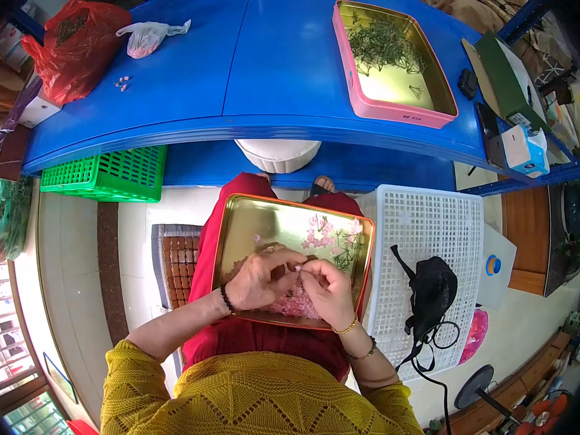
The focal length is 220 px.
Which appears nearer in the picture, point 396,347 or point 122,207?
point 396,347

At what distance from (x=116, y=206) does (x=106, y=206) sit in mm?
70

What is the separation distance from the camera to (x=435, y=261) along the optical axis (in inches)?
19.74

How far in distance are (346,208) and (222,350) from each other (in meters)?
0.372

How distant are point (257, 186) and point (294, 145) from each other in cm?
26.0

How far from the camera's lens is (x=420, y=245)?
567 millimetres

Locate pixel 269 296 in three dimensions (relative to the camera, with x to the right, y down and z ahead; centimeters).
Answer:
(-2.7, 10.4, 28.2)

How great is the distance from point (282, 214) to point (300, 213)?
0.031 m

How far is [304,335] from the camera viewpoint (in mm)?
350

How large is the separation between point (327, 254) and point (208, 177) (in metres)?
0.711

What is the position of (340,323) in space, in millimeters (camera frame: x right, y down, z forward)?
(74, 153, 291)

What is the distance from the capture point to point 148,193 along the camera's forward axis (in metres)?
0.768

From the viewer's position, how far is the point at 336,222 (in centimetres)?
38.9

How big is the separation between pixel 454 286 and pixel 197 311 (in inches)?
24.08

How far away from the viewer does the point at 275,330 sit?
0.335 metres

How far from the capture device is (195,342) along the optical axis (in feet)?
1.167

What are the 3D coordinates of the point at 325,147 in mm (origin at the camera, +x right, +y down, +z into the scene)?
(137, -270, 826)

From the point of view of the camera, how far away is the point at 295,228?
0.383 m

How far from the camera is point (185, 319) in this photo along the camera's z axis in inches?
10.11
